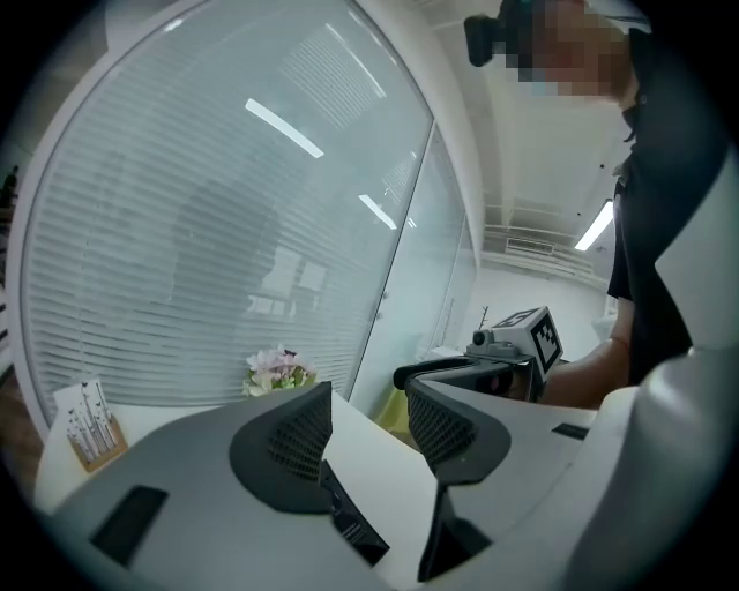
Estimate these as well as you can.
Q1. Which has the larger depth value, point <516, 204> or point <432, 140>?
A1. point <516, 204>

Q2. Determine whether point <477, 314> or point <353, 322> is closer to the camera.
A2. point <353, 322>

Q3. I want to know how far point <482, 173> is from the camera. Measure in m. Digits only.
A3. 1.94

Q4. For the log: distance between point <308, 203> and point <353, 322>, in m? Digits only.
A4. 0.45

